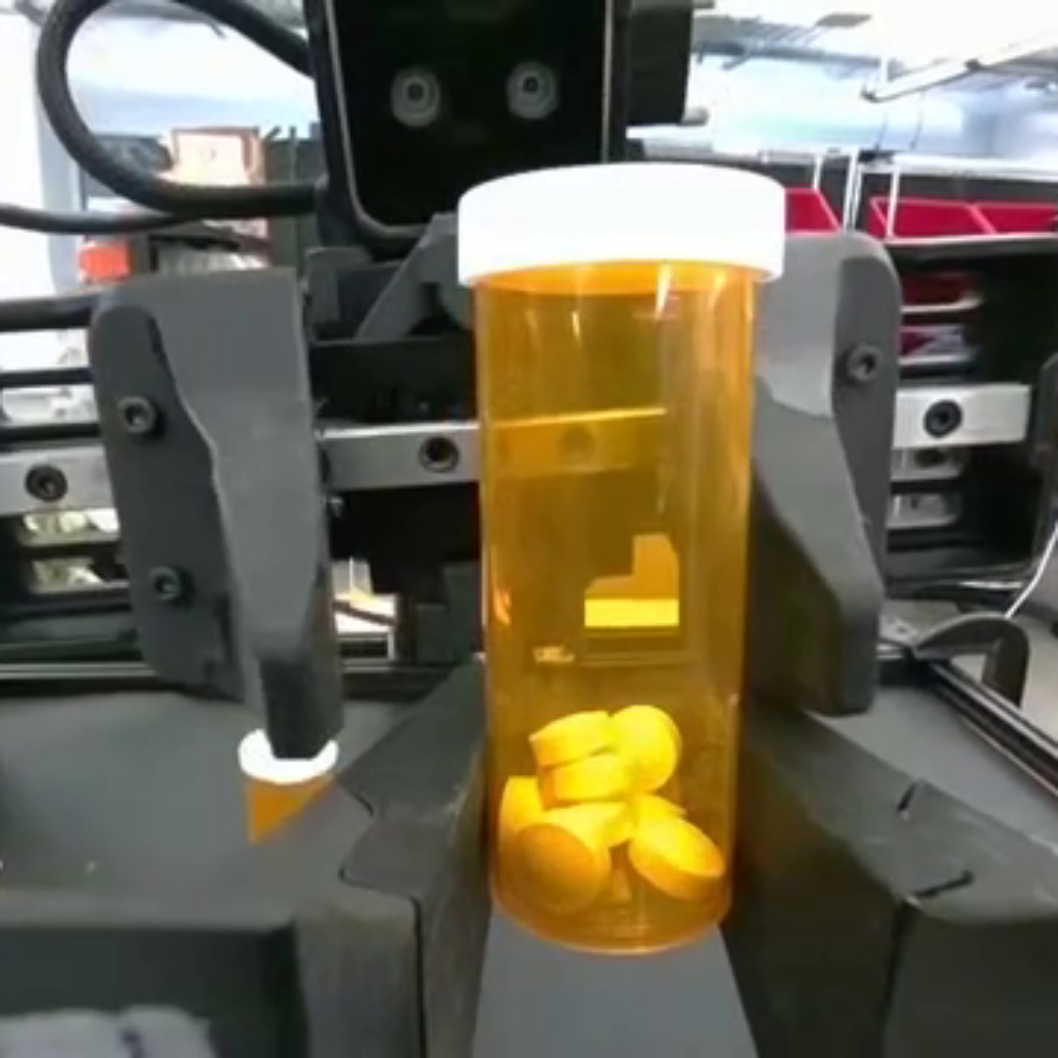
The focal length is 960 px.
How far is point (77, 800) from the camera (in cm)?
51.8
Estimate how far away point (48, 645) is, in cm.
15.8
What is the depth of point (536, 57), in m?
0.150
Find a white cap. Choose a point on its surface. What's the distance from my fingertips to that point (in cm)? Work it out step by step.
Where the fingertips would meet: pixel (588, 696), depth ≈ 10.9 cm
White cap: pixel (645, 210), depth ≈ 7.1 cm
Ahead = object depth - fingertip depth = 7.1 - 10.9 = -3.8 cm
Right of the fingertips ≈ 0.1 cm
Down from the fingertips ≈ -4.3 cm
Distance = √(ahead² + right² + down²) = √((-3.8)² + 0.1² + (-4.3)²) = 5.7 cm
